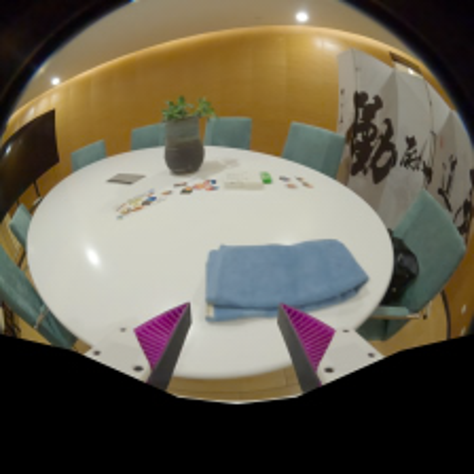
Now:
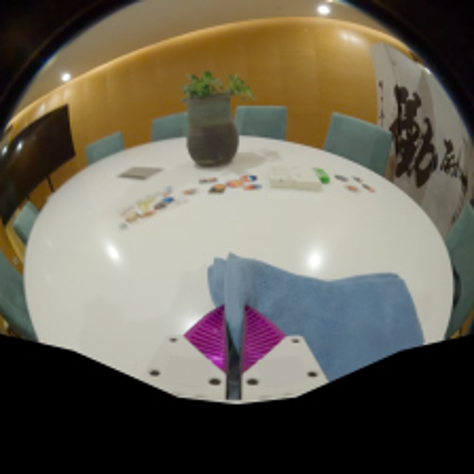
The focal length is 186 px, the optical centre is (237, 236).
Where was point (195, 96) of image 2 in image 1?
[171, 119]
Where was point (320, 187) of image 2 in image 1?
[263, 186]
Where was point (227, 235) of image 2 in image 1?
[192, 219]
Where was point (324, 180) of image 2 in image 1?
[267, 181]
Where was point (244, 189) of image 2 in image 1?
[206, 190]
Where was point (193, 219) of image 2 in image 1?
[170, 210]
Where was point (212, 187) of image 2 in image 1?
[183, 189]
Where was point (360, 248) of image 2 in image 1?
[283, 224]
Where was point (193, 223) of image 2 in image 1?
[170, 213]
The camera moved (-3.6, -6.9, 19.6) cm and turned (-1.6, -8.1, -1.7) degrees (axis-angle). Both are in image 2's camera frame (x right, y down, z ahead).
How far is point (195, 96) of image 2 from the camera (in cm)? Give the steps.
Same point in image 1: (171, 119)
Lens distortion: too large to triangulate
Depth ≈ 46.5 cm
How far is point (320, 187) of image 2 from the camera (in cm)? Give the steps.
Same point in image 1: (263, 186)
Lens distortion: too large to triangulate
Depth ≈ 48.0 cm
